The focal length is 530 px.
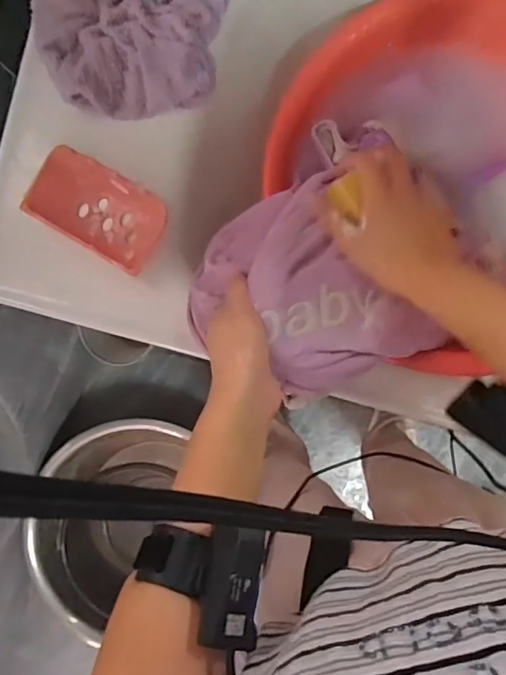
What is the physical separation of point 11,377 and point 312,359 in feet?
2.803

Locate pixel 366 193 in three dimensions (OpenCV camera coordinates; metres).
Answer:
(0.092, -0.117, 0.431)

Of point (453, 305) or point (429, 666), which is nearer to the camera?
point (429, 666)

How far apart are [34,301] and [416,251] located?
1.182 ft

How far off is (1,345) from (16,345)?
0.179 feet

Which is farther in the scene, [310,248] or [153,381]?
[153,381]

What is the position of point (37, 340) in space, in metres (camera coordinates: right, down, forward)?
(-0.457, 0.007, 1.124)

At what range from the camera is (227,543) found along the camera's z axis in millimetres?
304

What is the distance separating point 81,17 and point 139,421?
104.8 cm

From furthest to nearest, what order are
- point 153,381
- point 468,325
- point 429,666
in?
point 153,381
point 468,325
point 429,666

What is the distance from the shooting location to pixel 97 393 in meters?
1.412

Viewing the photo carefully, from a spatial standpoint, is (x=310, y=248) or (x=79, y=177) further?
(x=79, y=177)

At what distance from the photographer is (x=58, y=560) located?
51.65 inches

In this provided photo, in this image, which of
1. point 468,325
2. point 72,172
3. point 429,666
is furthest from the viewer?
point 72,172

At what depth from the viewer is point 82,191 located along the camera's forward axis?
1.681 ft

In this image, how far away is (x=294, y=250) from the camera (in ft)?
1.408

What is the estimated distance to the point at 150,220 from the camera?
50.0 centimetres

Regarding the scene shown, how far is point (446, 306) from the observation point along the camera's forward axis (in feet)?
1.248

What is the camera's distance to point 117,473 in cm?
144.9

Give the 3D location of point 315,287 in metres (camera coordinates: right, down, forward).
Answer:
(0.051, -0.041, 0.432)

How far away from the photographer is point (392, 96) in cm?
56.3

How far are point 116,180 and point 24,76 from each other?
0.144 meters

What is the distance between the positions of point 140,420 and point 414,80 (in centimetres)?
107.7
